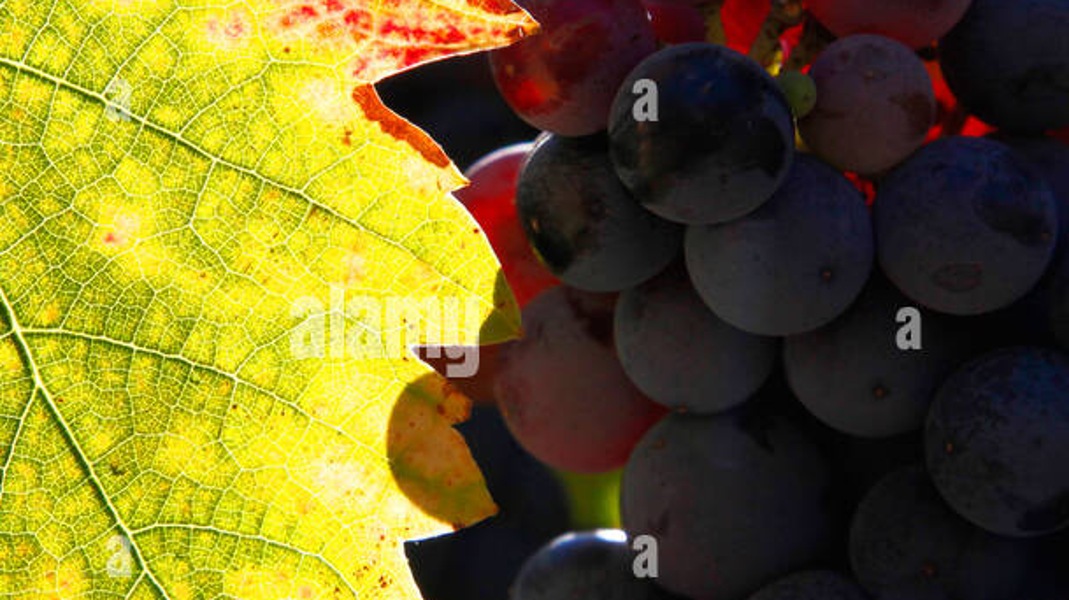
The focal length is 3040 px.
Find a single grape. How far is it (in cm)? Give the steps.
Position in the image: (727, 500)
Edge pixels: (622, 500), (827, 500)
Size in pixels = 827 − 622 = 205 px
Real size ≈ 1.6 cm
Distance from the camera = focal length × real size / size in pixels = 3040 × 1.6 / 205 = 23.7 cm
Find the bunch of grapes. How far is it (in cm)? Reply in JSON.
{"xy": [948, 483], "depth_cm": 23.7}
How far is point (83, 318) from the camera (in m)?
0.233
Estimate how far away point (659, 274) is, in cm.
24.0
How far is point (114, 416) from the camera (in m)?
0.233
